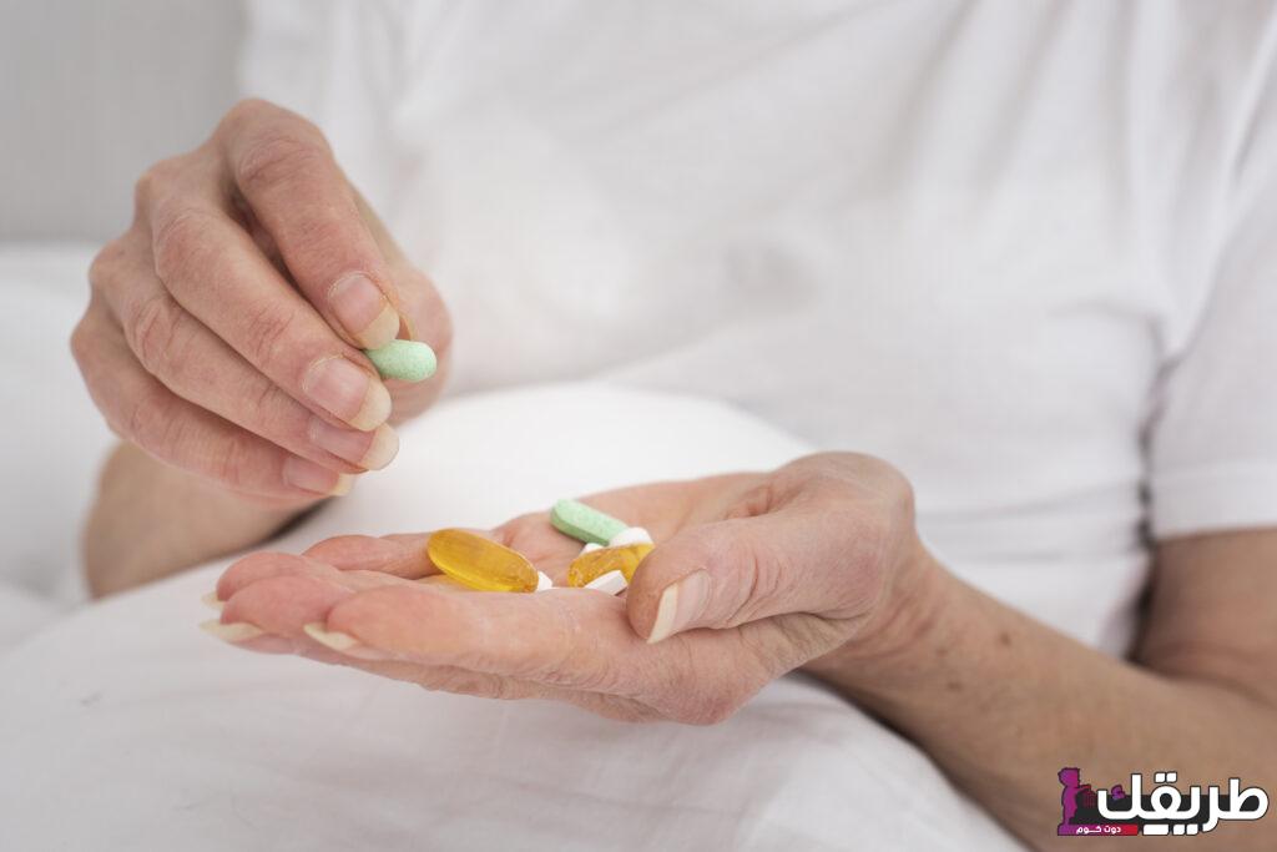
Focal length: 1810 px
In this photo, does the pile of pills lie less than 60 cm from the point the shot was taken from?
yes
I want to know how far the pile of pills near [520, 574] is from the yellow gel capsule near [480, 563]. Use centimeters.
1 cm
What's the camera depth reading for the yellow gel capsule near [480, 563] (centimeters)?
40 cm
